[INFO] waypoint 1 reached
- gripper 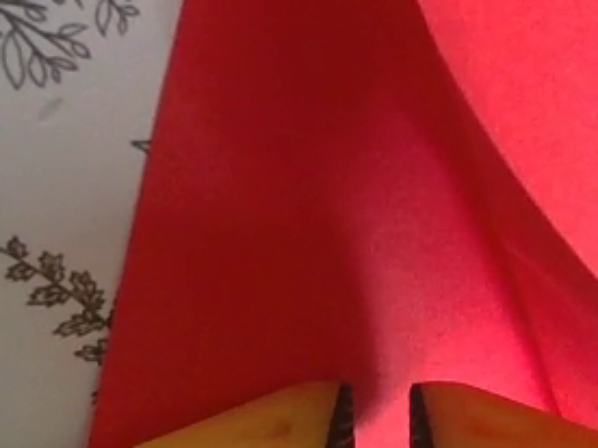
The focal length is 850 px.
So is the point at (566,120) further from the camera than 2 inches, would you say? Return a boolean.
true
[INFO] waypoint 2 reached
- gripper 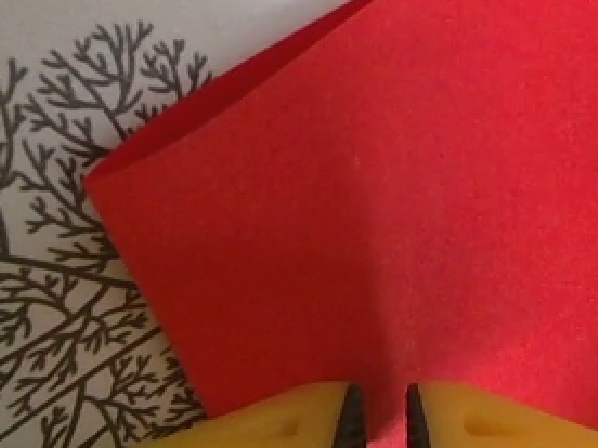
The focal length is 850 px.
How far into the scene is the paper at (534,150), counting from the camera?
3.8 inches
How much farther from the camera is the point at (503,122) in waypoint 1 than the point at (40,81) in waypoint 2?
1.1 inches
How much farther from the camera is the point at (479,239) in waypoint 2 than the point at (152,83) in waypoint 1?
0.9 inches
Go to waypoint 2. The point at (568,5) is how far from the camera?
3.6 inches
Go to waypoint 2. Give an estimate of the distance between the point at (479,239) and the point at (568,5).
1.1 inches
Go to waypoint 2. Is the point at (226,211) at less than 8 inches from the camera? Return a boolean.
true
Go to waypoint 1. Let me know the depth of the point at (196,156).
3.1 inches
